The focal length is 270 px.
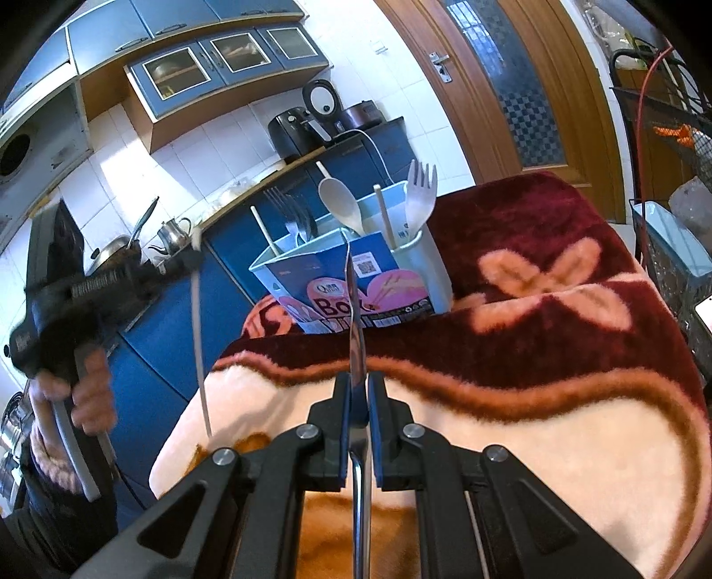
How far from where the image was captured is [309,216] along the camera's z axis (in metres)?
0.278

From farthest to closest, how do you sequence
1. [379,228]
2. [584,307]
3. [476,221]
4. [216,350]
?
[216,350] > [476,221] > [379,228] > [584,307]

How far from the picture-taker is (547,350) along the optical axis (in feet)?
0.510

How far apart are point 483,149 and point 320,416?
1493 millimetres

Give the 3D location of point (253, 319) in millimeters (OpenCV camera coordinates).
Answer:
(-187, 18, 469)

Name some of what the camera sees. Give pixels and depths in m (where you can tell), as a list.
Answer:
- blanket [556, 400]: 0.128 m
- white stick [197, 347]
- white spoon [340, 205]: 0.250 m
- box [422, 267]: 0.225 m
- white fork [421, 196]: 0.206 m

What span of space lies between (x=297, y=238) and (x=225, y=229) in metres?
0.573

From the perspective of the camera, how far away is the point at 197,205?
3.538ft

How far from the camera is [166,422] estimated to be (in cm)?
64.0

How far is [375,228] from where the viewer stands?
0.267 metres

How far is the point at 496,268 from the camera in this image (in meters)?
0.256

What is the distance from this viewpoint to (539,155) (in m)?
0.956

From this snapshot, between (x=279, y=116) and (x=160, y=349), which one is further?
(x=279, y=116)

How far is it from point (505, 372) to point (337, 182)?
21.7cm

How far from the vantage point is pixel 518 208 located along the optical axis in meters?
0.307

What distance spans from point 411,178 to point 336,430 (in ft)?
0.640

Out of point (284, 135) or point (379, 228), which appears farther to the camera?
point (284, 135)

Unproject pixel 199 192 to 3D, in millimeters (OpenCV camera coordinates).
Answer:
(-764, -568, 1075)
